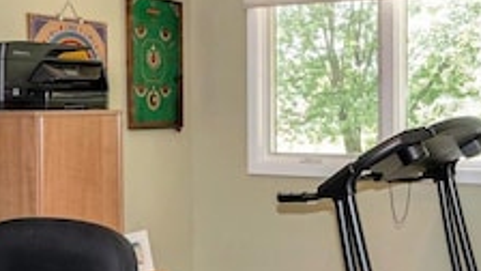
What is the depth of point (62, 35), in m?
3.463
